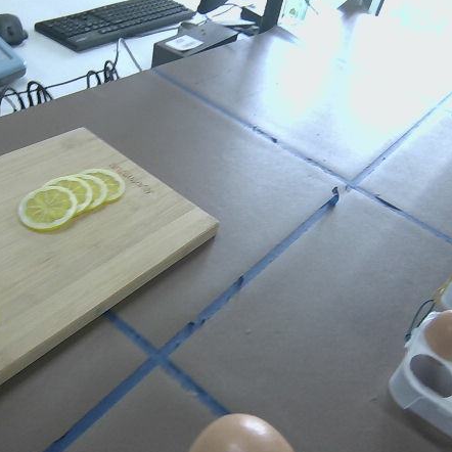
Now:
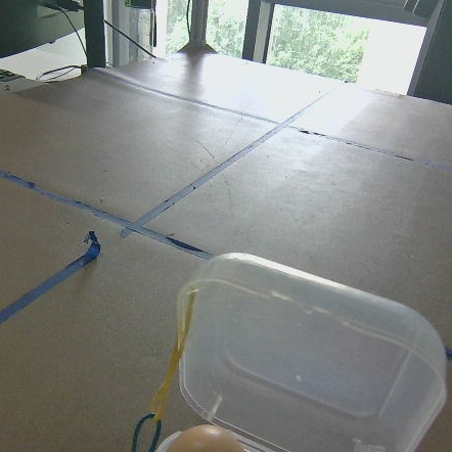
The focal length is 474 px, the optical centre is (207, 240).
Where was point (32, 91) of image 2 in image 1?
[234, 44]
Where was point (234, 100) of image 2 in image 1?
[394, 74]
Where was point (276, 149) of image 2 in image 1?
[437, 131]
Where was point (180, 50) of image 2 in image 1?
[339, 8]
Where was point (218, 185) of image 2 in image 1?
[400, 158]
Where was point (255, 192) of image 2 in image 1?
[427, 169]
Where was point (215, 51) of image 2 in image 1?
[366, 12]
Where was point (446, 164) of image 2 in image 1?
out of view
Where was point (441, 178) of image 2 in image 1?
out of view
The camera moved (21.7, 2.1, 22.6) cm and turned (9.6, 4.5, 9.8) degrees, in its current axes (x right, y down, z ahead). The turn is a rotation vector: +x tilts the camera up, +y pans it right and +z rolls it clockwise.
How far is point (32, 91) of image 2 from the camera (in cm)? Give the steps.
Same point in image 1: (234, 44)
Lens distortion: small
With the camera's turn undone = (234, 44) rotated by (-9.6, -4.5, -9.8) degrees = (171, 133)
Disparity in x = 171 - 32 = 139 px
Pixels from centre = 171 - 207 = -36 px
Depth = (focal length * move right - pixels from centre * move ahead) / disparity = (474 * 21.7 - (-36) * 22.6) / 139 = (10285.8 - (-813.6)) / 139 = 11099.4 / 139 = 79.9 cm
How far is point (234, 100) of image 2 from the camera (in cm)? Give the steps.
Same point in image 1: (394, 74)
Lens distortion: small
With the camera's turn undone = (394, 74) rotated by (-9.6, -4.5, -9.8) degrees = (323, 138)
Disparity in x = 323 - 234 = 89 px
Pixels from centre = 323 - 207 = 116 px
Depth = (focal length * move right - pixels from centre * move ahead) / disparity = (474 * 21.7 - 116 * 22.6) / 89 = (10285.8 - 2621.6) / 89 = 7664.2 / 89 = 86.1 cm
